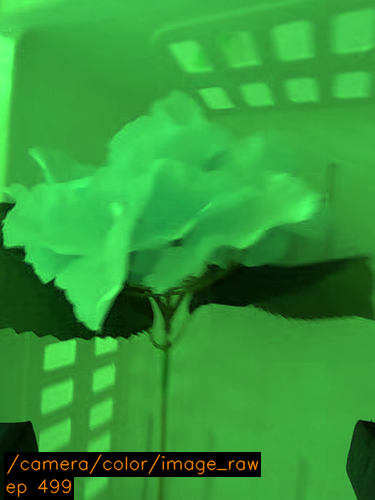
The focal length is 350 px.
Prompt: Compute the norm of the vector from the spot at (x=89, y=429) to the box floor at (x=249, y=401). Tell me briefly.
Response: It's about 0.109 metres.

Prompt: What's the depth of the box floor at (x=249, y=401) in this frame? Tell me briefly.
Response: I'd say 0.222 metres.

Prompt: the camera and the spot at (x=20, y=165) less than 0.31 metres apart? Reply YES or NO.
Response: YES

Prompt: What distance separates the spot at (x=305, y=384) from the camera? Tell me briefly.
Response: Looks like 0.209 metres.

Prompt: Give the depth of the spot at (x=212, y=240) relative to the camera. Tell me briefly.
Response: It's about 0.117 metres away.

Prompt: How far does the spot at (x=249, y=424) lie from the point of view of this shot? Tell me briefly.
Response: Maybe 0.222 metres.

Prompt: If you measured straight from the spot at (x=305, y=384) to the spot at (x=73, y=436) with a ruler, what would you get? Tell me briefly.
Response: About 0.150 metres, straight-line.

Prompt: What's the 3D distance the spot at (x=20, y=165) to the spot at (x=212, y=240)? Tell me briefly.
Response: Estimated: 0.123 metres.

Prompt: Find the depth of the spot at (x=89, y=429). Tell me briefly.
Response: Approximately 0.232 metres.

